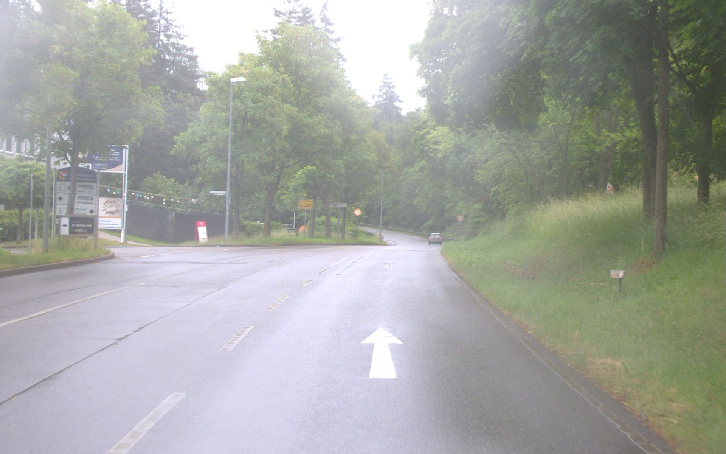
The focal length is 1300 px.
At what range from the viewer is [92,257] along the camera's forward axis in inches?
1408

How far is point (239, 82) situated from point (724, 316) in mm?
55776

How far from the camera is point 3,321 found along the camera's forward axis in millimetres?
16805

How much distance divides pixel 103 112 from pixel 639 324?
2696 centimetres

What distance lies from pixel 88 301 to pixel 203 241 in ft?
145

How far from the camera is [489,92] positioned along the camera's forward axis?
3501 cm

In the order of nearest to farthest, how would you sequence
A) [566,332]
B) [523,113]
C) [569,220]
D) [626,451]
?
[626,451] < [566,332] < [523,113] < [569,220]

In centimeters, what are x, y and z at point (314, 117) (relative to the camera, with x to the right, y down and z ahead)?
(-277, -623, 7734)

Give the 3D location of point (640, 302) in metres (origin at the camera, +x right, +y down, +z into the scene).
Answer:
(4.22, 1.19, 19.52)

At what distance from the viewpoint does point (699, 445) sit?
27.7 feet

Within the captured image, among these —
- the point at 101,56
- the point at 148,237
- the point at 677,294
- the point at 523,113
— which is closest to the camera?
the point at 677,294

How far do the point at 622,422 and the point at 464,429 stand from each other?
1324 mm

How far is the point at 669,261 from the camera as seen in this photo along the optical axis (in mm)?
24434

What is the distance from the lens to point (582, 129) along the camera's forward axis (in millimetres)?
54972

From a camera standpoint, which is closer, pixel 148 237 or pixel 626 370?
pixel 626 370

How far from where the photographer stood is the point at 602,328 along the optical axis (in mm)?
16676

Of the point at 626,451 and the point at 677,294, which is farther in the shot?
the point at 677,294

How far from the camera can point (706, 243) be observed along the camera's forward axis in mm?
23435

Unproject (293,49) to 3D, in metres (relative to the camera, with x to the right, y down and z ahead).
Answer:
(-4.13, -10.55, 79.81)

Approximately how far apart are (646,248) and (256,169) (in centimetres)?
4582

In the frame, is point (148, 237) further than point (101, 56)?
Yes

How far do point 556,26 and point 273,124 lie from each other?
1870 inches

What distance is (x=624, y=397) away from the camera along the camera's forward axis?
1082 cm
